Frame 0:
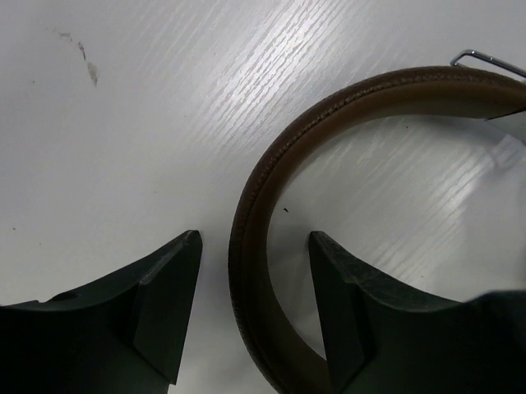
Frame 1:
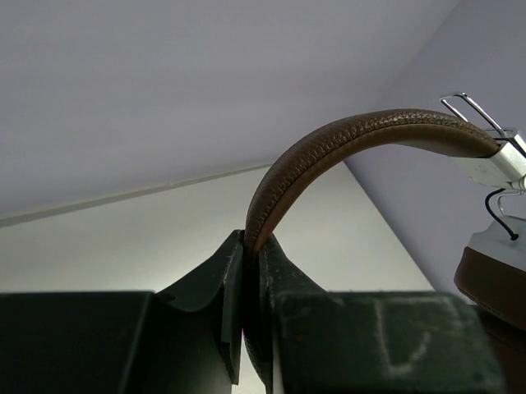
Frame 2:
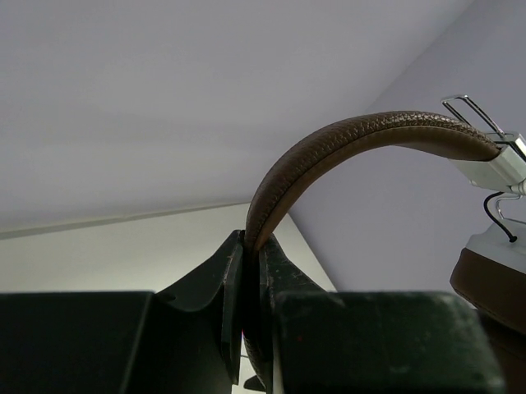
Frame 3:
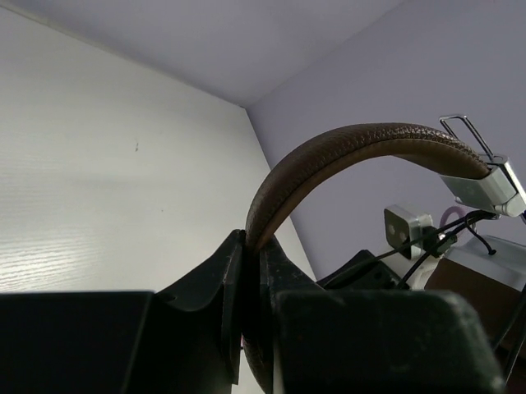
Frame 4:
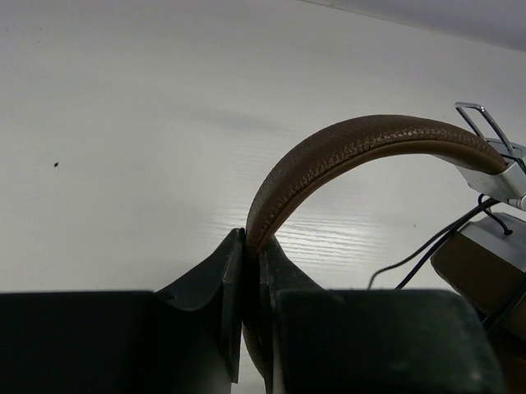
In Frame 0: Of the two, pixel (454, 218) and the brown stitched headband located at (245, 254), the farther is pixel (454, 218).
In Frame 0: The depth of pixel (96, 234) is 6 inches.
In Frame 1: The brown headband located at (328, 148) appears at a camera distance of 4 inches.
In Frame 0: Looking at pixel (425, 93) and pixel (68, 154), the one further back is pixel (68, 154).
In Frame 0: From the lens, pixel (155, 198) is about 6 inches away.
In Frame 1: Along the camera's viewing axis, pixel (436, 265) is 33 inches out.
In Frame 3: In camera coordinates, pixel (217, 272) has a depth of 4 inches.
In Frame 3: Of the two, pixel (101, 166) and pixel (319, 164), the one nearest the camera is pixel (319, 164).
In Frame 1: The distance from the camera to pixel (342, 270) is 30 inches.
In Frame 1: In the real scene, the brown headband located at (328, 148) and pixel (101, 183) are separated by 24 inches, point to point.
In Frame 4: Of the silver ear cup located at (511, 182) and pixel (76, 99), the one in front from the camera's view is the silver ear cup located at (511, 182).
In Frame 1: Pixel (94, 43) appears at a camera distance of 15 inches.
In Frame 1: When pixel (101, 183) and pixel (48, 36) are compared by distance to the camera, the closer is pixel (48, 36).
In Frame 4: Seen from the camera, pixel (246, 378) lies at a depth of 11 inches.
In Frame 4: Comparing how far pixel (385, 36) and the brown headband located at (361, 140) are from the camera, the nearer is the brown headband located at (361, 140).
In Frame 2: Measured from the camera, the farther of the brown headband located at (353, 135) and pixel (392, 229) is pixel (392, 229).
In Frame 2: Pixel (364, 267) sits 37 inches from the camera.
